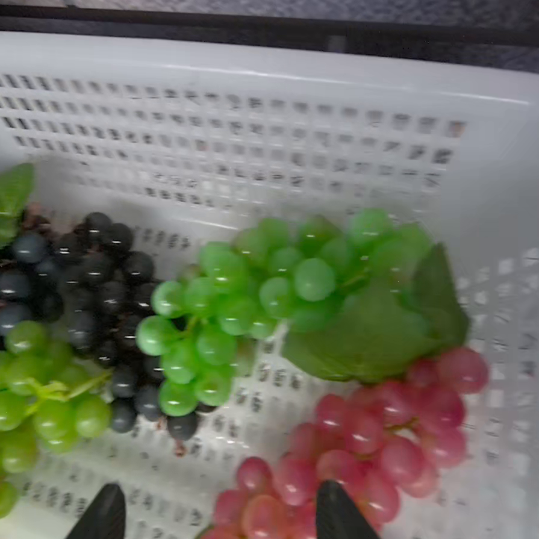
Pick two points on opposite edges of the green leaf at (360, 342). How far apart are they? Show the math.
True size ≈ 5.6 cm
Edges: (312, 374), (411, 310)
Size in the image = √((411 - 312)² + (374 - 310)²) = 118 px
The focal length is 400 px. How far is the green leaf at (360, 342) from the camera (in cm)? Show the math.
Depth = focal length × true size / size in the image = 400 × 5.6 / 118 = 19.0 cm
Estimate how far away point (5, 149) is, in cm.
26.3
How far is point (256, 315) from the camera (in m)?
0.194
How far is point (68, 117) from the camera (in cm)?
23.2
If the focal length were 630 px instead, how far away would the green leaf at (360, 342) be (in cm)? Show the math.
Depth = focal length × true size / size in the image = 630 × 5.6 / 118 = 29.9 cm
